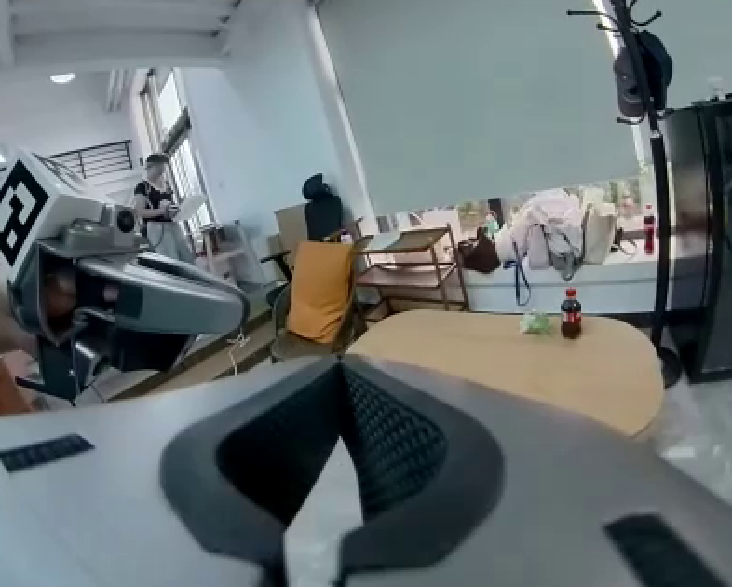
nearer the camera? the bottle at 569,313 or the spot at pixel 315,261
the bottle at 569,313
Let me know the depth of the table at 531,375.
2.5ft
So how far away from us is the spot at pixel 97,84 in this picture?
12.8ft
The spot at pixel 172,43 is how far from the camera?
5.1ft
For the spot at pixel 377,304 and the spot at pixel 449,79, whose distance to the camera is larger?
the spot at pixel 377,304
